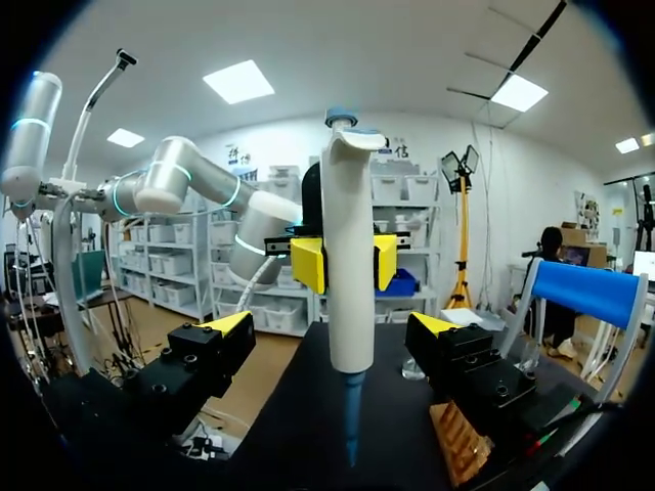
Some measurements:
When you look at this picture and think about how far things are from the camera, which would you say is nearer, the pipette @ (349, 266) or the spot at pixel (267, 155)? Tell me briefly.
I'd say the pipette @ (349, 266).

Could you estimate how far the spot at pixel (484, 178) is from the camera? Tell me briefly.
Estimated at 2.14 metres.

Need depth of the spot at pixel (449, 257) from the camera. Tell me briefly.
The depth is 2.20 metres.

